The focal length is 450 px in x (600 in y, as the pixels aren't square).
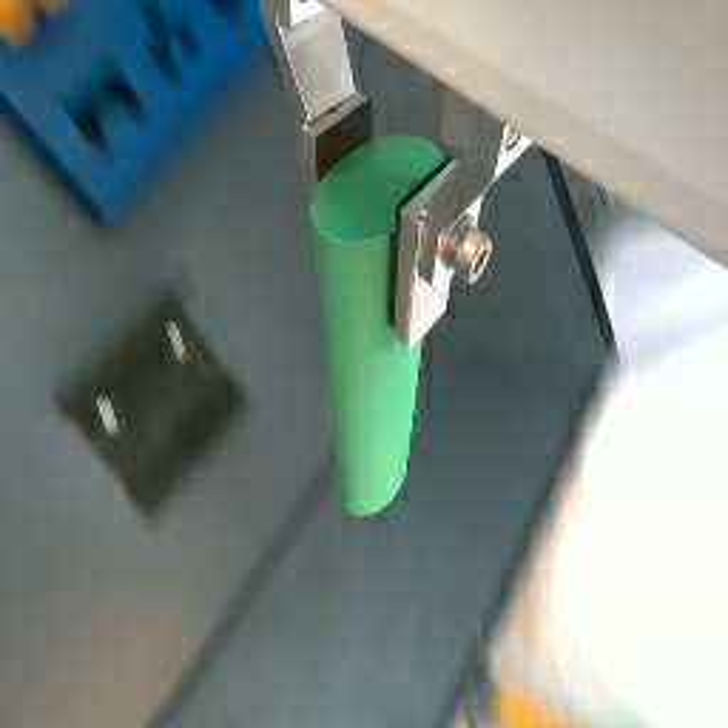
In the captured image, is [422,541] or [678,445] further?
[678,445]

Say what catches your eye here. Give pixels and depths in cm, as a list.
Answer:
- fixture (149, 413): 40.3 cm

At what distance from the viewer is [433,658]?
43.2cm

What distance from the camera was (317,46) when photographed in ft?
0.416

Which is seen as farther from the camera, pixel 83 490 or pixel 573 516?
pixel 573 516

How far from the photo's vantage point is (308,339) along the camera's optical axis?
503 mm

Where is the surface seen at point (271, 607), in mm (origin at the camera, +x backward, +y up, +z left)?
(-449, -186, 86)

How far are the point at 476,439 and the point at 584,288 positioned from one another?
0.186 meters

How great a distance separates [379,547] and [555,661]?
21.7cm

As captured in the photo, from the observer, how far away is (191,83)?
0.385 m

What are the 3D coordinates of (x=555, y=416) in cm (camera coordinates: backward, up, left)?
(-54.0, -4.8, -24.5)

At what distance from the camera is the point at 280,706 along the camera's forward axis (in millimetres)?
414

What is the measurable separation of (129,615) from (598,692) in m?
0.456

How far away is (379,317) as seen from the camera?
14.0cm

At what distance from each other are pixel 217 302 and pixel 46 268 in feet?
0.470

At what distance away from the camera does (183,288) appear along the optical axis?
0.428m

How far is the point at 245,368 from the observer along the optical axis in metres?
0.462

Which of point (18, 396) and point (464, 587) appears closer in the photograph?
point (18, 396)
